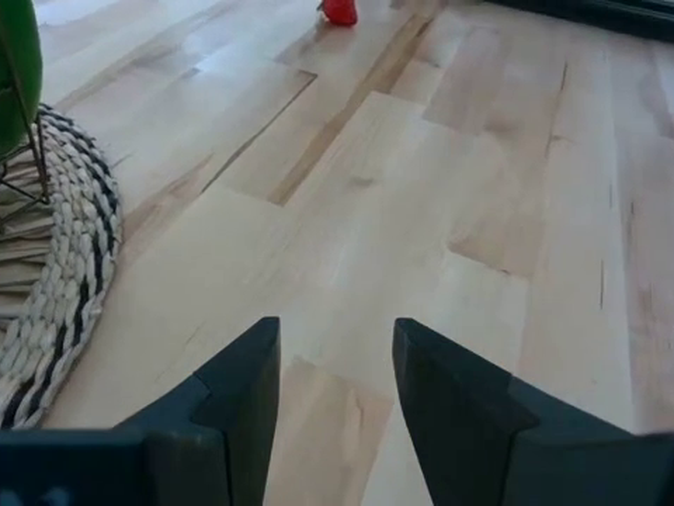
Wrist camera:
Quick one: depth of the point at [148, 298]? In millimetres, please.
The depth is 190mm.
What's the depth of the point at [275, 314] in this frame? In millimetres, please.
Roughly 196mm from the viewpoint.
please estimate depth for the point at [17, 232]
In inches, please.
About 7.7in.
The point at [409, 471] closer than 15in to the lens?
yes
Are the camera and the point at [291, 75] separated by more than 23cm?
yes
